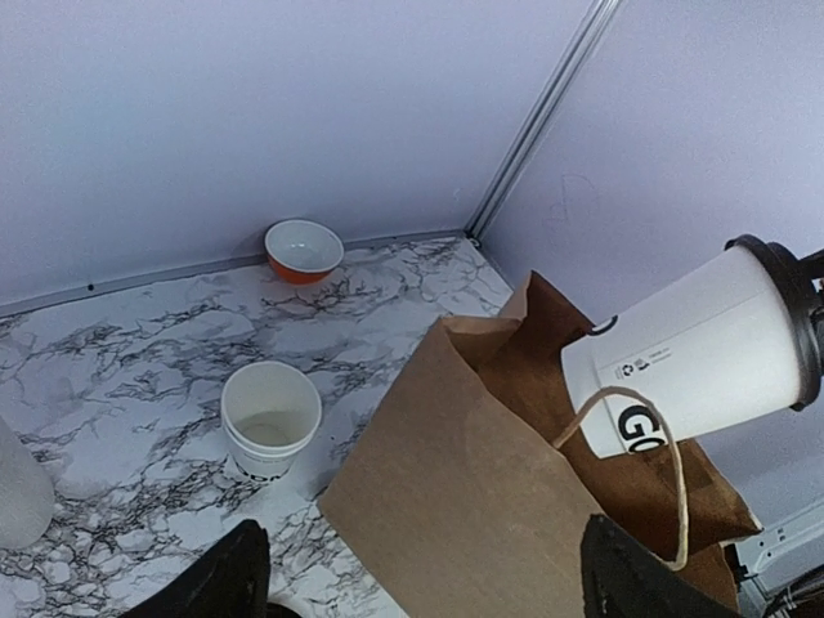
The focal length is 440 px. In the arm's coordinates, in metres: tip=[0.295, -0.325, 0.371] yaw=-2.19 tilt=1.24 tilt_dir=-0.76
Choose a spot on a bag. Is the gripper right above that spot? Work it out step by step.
Bag: pixel (453, 498)
Where the gripper would land: below the image
Gap right in the image ~ 0.079 m
Gap up in the image ~ 0.072 m
Image right, in the arm's axes = (cos(yaw), sin(yaw)) = (cos(-2.19), sin(-2.19)) = (-0.580, -0.814)
Image up, in the arm's axes = (-sin(yaw), cos(yaw)) = (0.814, -0.580)
Move = gap right * image right + gap up * image up = 0.079 * (-0.580, -0.814) + 0.072 * (0.814, -0.580) = (0.013, -0.106) m
Goal = tip + move = (0.295, -0.325) + (0.013, -0.106) = (0.308, -0.431) m
Length of the move = sqrt(0.013**2 + (-0.106)**2) = 0.107 m
Lined up (within 0.02 m)? 0.107 >= 0.02, so no
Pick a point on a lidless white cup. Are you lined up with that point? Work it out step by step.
Lidless white cup: pixel (271, 402)
Where the gripper would land: below the image
Gap right in the image ~ -0.045 m
Gap up in the image ~ 0.195 m
Image right, in the arm's axes = (cos(yaw), sin(yaw)) = (cos(-2.19), sin(-2.19)) = (-0.580, -0.814)
Image up, in the arm's axes = (-sin(yaw), cos(yaw)) = (0.814, -0.580)
Move = gap right * image right + gap up * image up = -0.045 * (-0.580, -0.814) + 0.195 * (0.814, -0.580) = (0.185, -0.076) m
Goal = tip + move = (0.295, -0.325) + (0.185, -0.076) = (0.480, -0.401) m
Length of the move = sqrt(0.185**2 + (-0.076)**2) = 0.200 m
Lined up (within 0.02 m)? 0.200 >= 0.02, so no
